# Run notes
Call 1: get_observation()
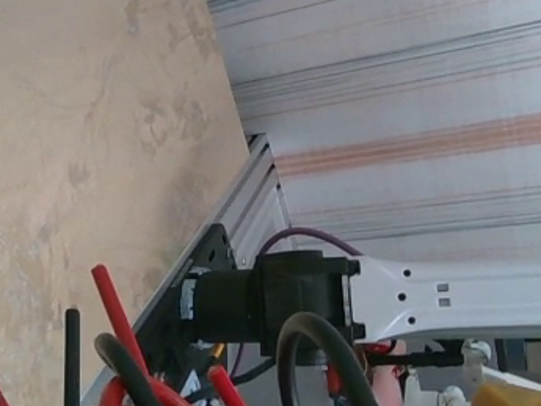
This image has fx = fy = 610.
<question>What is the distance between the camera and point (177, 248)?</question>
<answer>542 mm</answer>
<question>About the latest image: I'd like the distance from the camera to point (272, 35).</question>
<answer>735 mm</answer>
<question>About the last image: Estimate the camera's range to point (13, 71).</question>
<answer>362 mm</answer>
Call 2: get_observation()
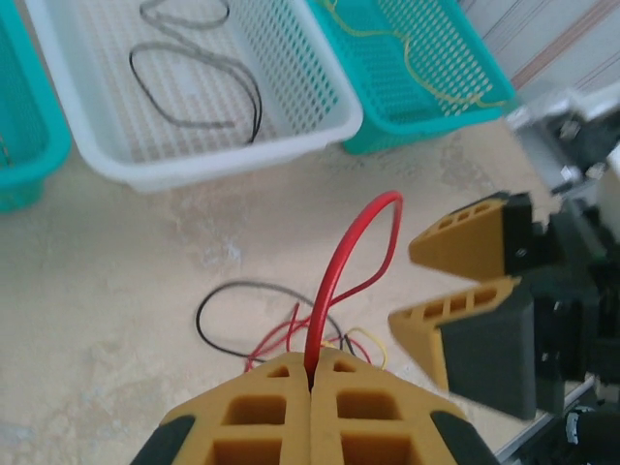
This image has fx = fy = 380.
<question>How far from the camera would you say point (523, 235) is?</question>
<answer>220 mm</answer>
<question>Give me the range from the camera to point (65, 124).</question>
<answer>277 mm</answer>
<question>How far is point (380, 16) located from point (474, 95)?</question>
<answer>226 mm</answer>
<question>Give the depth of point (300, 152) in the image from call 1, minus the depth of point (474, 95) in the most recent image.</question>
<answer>251 mm</answer>
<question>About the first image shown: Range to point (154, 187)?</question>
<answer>512 mm</answer>
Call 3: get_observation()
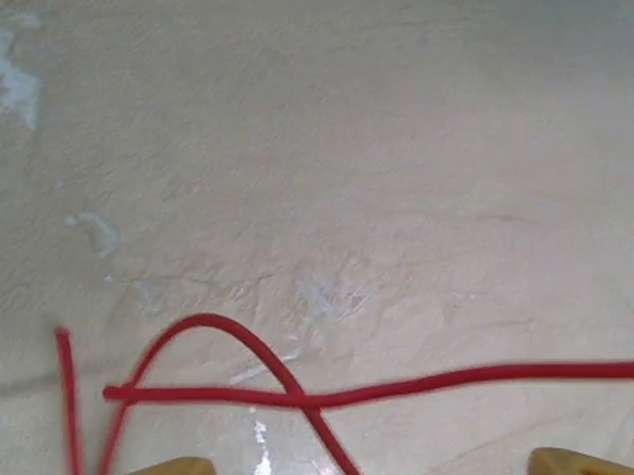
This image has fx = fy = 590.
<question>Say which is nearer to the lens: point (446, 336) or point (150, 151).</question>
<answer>point (150, 151)</answer>
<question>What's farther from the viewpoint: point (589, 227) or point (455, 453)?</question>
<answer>point (589, 227)</answer>
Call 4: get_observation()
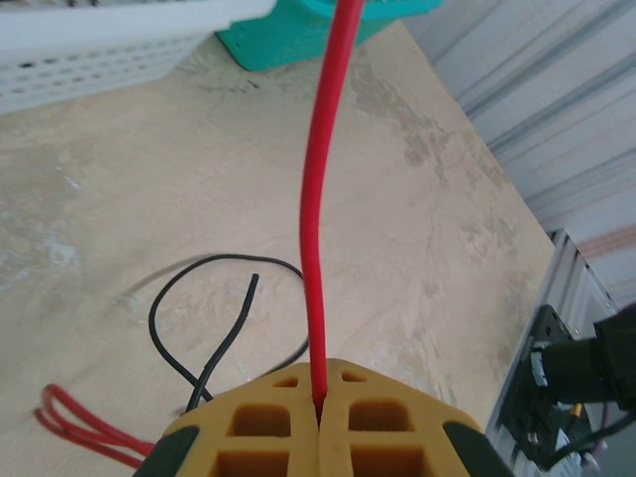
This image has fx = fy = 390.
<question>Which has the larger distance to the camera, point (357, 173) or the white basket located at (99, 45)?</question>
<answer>point (357, 173)</answer>
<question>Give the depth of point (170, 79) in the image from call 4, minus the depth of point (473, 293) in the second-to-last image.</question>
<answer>68 mm</answer>
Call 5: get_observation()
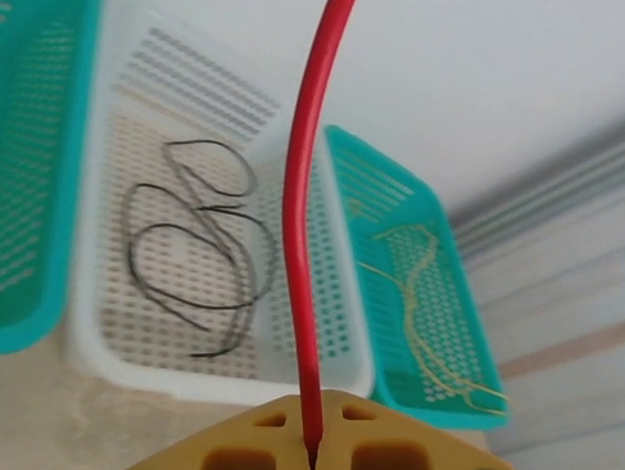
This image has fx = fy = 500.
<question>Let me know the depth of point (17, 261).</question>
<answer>288 mm</answer>
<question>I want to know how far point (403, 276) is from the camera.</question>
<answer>738 mm</answer>
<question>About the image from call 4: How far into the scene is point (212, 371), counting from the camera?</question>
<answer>231 mm</answer>
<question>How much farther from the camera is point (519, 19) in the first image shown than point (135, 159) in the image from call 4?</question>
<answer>418 mm</answer>
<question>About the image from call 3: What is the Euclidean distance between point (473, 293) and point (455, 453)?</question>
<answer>63 mm</answer>
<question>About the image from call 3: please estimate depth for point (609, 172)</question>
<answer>277 mm</answer>
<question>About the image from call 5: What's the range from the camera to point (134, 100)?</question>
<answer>504 mm</answer>
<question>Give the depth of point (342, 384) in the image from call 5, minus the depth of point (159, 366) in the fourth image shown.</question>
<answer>213 mm</answer>
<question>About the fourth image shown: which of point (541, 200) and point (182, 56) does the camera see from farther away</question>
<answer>point (541, 200)</answer>
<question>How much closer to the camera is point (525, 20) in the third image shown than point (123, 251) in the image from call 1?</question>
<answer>204 mm</answer>
